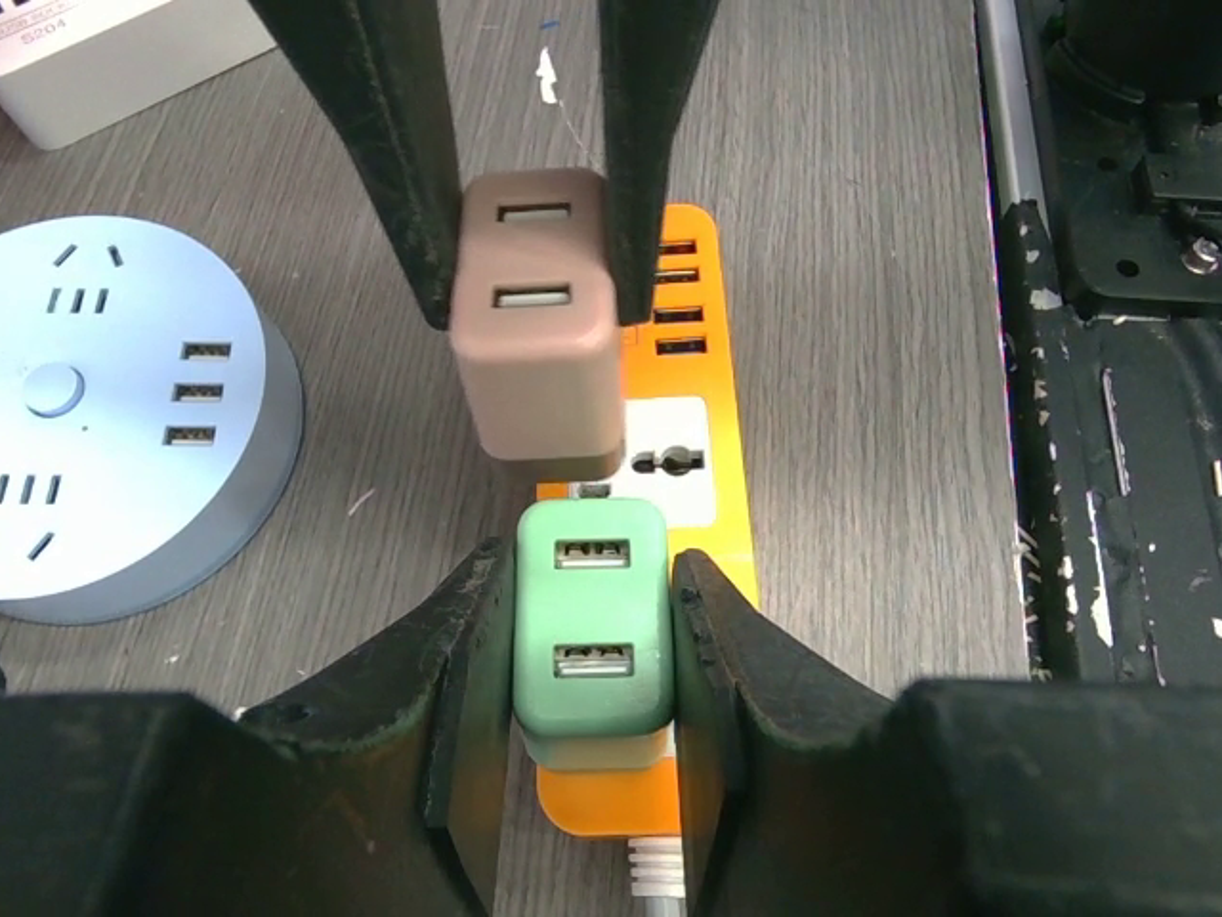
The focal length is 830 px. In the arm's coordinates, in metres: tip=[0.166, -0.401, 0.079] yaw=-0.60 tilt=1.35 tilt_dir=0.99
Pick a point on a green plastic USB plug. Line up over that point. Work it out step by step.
Green plastic USB plug: at (590, 543)
Going straight down, the gripper lands at: (591, 563)
Offset right in the picture ≈ 0.001 m
Offset up in the picture ≈ -0.002 m
Picture right, in the arm's axes = (cos(yaw), sin(yaw)) = (cos(-0.60), sin(-0.60)) = (0.825, -0.565)
Picture up, in the arm's axes = (-sin(yaw), cos(yaw)) = (0.565, 0.825)
Move = offset right · picture right + offset up · picture up = 0.001 · (0.825, -0.565) + (-0.002) · (0.565, 0.825) = (0.000, -0.002) m
Target = tip + move = (0.166, -0.401) + (0.000, -0.002) = (0.166, -0.403) m
Length of the move = √(0.000² + (-0.002)²) = 0.002 m
Lined up already (within 0.02 m)? 0.002 < 0.02, so yes
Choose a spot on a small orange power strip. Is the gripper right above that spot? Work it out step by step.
Small orange power strip: at (602, 803)
Going straight down, the gripper lands at: (591, 563)
Offset right in the picture ≈ 0.000 m
Offset up in the picture ≈ -0.039 m
Picture right, in the arm's axes = (cos(yaw), sin(yaw)) = (cos(-0.60), sin(-0.60)) = (0.825, -0.565)
Picture up, in the arm's axes = (-sin(yaw), cos(yaw)) = (0.565, 0.825)
Move = offset right · picture right + offset up · picture up = 0.000 · (0.825, -0.565) + (-0.039) · (0.565, 0.825) = (-0.022, -0.032) m
Target = tip + move = (0.166, -0.401) + (-0.022, -0.032) = (0.144, -0.433) m
Length of the move = √((-0.022)² + (-0.032)²) = 0.039 m
Lined up (within 0.02 m)? 0.039 ≥ 0.02, so no
